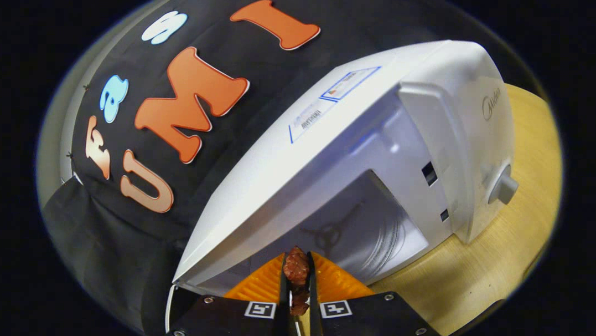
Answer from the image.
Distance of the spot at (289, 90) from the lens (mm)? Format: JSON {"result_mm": 437}
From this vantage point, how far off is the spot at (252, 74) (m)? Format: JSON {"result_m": 0.404}
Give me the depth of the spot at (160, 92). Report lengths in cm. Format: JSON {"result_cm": 36.6}
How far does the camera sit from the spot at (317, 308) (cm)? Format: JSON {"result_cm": 5.8}
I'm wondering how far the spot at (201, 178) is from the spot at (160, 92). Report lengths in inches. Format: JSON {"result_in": 13.7}
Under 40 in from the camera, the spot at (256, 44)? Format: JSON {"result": true}
